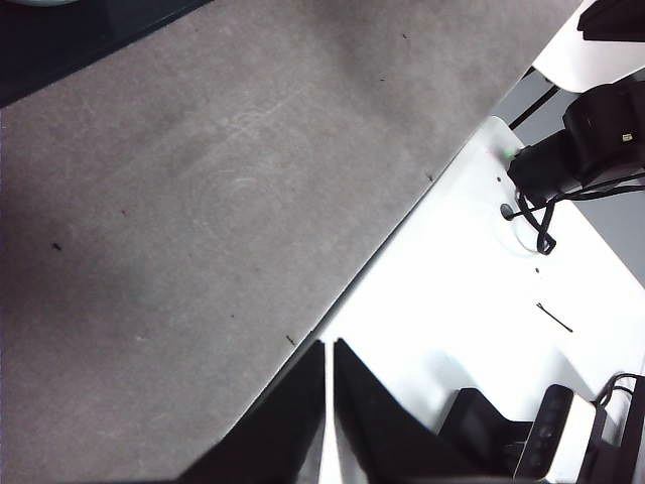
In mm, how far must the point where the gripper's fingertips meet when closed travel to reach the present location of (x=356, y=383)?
29

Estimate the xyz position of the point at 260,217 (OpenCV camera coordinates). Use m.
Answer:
(-0.052, -0.019, 0.341)

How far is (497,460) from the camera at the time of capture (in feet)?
1.217

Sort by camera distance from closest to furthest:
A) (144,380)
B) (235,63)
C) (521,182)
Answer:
(144,380) → (235,63) → (521,182)

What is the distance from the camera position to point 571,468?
296mm

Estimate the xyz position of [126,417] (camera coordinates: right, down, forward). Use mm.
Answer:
(-116, 100, 263)

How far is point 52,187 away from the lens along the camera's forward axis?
0.277 meters

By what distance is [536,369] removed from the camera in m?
0.446

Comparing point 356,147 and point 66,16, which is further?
point 356,147

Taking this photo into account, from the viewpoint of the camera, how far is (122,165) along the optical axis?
30.1 cm

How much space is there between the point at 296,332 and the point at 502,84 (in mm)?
413

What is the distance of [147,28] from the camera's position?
33.9 centimetres

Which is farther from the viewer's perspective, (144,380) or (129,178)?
(129,178)

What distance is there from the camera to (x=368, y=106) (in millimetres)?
432

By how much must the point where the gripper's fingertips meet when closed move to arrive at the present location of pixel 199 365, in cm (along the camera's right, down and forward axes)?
(-8.4, 4.8, 16.7)

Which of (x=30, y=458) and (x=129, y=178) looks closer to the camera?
(x=30, y=458)

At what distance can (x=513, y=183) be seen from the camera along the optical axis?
50.5 centimetres

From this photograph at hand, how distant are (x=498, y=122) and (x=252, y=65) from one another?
298 millimetres

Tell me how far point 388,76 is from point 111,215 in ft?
0.980

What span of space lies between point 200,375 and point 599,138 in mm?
367

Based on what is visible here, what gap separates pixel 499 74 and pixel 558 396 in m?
0.394

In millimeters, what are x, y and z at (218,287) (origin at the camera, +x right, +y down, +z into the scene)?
(-76, 31, 310)

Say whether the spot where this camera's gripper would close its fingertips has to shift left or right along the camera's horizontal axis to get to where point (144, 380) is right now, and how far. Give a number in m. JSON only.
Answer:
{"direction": "left", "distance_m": 0.111}

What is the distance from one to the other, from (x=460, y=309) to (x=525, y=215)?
0.151m

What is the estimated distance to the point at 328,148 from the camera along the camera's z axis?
0.393 m

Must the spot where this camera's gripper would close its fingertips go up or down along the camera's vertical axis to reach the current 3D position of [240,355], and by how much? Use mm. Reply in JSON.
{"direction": "down", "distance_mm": 46}

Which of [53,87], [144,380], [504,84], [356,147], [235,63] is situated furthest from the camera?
[504,84]
